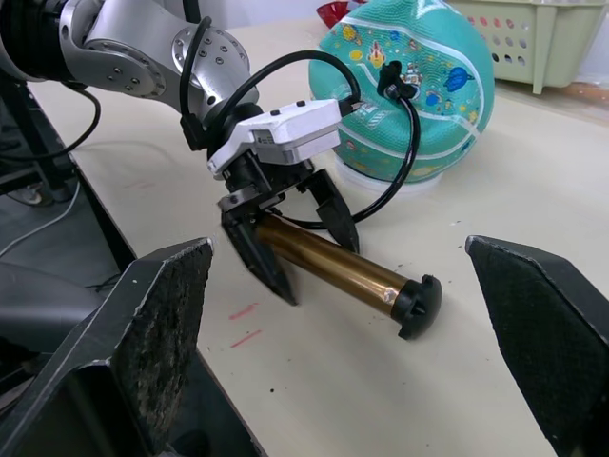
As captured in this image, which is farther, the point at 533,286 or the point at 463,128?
the point at 463,128

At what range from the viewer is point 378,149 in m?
0.32

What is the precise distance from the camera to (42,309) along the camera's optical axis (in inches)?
15.58

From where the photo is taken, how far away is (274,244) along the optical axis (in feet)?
0.98

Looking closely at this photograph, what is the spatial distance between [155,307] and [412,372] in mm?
202

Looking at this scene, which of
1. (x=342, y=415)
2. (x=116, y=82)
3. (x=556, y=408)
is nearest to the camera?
(x=556, y=408)

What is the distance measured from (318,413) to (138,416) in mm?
174

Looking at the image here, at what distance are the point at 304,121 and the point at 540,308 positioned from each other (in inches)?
6.66

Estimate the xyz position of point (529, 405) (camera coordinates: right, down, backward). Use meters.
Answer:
(0.047, 0.038, -0.077)

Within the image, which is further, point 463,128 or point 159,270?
point 463,128

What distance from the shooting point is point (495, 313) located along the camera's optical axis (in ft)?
0.29

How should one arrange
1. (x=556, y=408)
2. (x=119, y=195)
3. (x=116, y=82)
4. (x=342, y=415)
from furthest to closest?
(x=119, y=195), (x=116, y=82), (x=342, y=415), (x=556, y=408)

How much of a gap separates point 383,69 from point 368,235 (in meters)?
0.14

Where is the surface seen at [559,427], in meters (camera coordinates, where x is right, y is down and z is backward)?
(0.047, 0.037, -0.068)

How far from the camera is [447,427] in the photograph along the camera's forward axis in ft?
0.66

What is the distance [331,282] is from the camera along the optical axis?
274mm

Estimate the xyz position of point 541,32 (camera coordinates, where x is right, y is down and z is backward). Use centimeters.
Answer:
(32.0, -25.9, -49.7)

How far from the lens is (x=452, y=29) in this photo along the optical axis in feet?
0.98

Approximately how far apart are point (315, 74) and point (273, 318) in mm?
235

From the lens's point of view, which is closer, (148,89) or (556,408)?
(556,408)

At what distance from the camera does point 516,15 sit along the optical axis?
1.675 feet

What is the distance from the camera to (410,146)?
293mm

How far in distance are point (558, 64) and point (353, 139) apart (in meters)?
0.39
